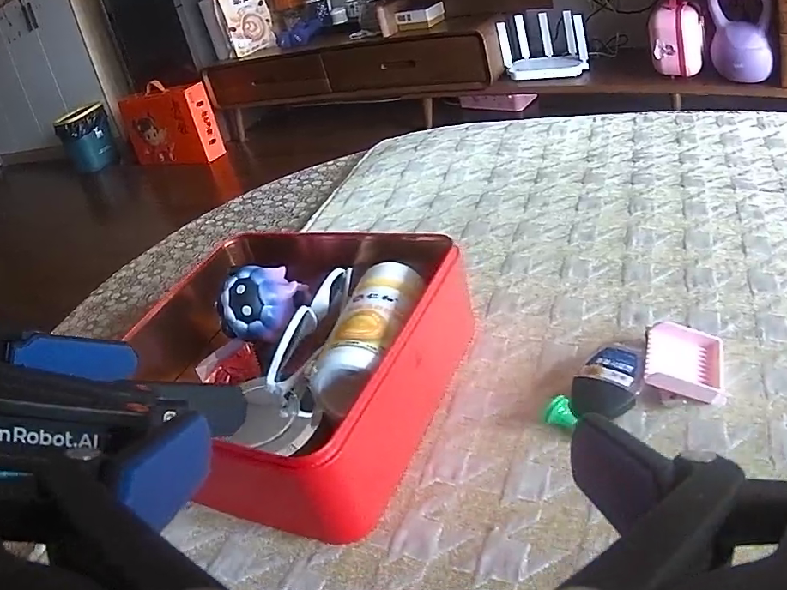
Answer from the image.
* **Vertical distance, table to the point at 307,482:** 5.0 centimeters
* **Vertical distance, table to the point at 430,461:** 0.0 centimeters
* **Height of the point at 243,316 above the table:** 4.3 centimeters
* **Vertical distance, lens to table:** 24.9 centimeters
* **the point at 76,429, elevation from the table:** 15.7 centimeters
